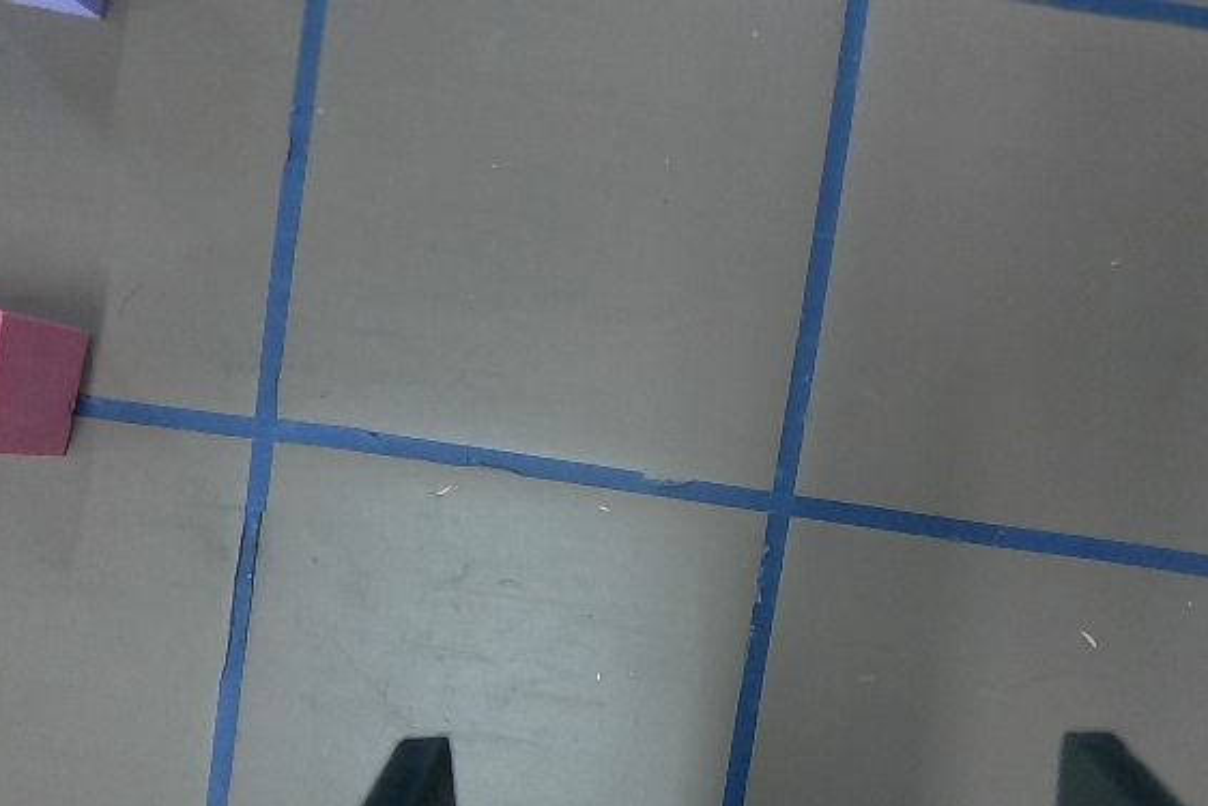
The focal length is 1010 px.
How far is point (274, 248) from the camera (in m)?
0.456
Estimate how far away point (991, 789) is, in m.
0.461
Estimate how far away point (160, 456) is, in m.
0.463
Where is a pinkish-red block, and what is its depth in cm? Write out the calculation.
Pixel: (31, 360)
Edge pixels: (33, 319), (33, 454)
Span in the image = 454 − 319 = 135 px
True span ≈ 6.0 cm
Depth = focal length × true span / span in the image = 1010 × 6.0 / 135 = 44.9 cm
